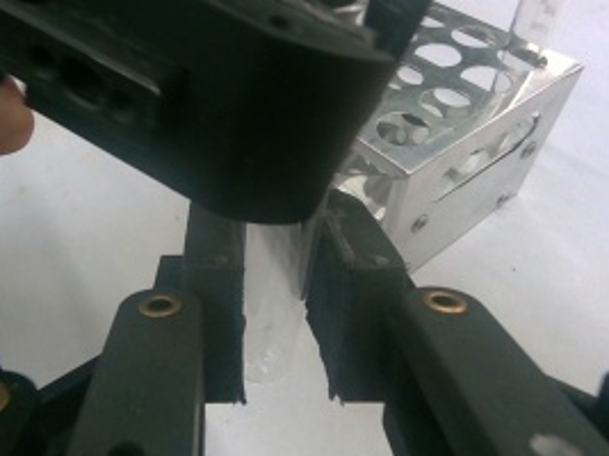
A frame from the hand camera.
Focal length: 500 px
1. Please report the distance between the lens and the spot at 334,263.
Estimated at 83 mm.
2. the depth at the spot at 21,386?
Depth: 57 mm.
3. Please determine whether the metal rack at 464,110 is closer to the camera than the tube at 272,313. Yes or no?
No.
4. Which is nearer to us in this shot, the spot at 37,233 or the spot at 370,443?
The spot at 370,443 is nearer the lens.
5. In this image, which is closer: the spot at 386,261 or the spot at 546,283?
The spot at 386,261 sits closer.
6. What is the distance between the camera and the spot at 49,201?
The depth is 255 mm.
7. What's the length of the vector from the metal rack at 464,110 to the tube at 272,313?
~130 mm
